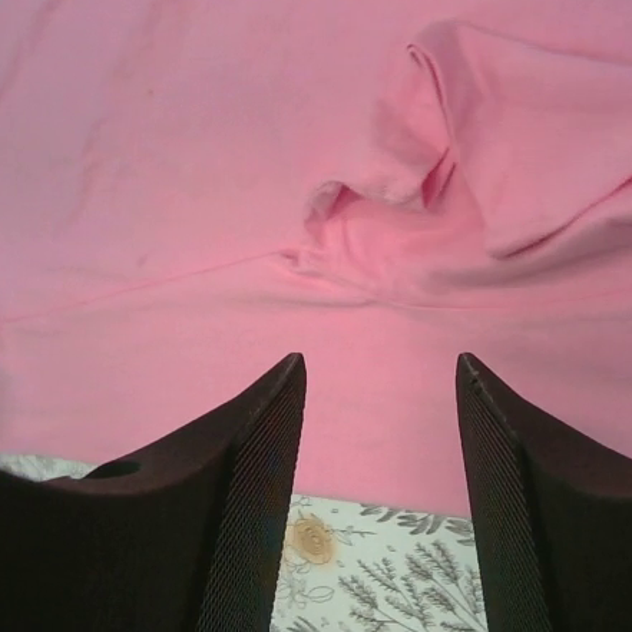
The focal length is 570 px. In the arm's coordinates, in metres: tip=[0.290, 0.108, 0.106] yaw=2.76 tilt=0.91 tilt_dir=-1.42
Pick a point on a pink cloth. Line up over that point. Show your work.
Pink cloth: pixel (553, 159)
Where the gripper would land: (509, 317)
Error right in the picture ≈ 0.016 m
Error up in the picture ≈ 0.061 m
Picture right, in the arm's axes = (cos(yaw), sin(yaw)) = (cos(2.76), sin(2.76)) = (-0.928, 0.372)
Picture up, in the arm's axes = (-sin(yaw), cos(yaw)) = (-0.372, -0.928)
Move = error right × picture right + error up × picture up = 0.016 × (-0.928, 0.372) + 0.061 × (-0.372, -0.928) = (-0.038, -0.051) m
Goal = tip + move = (0.290, 0.108) + (-0.038, -0.051) = (0.252, 0.057) m
Distance to move = √((-0.038)² + (-0.051)²) = 0.064 m
Lined up to begin with (within 0.02 m)? 0.064 ≥ 0.02, so no
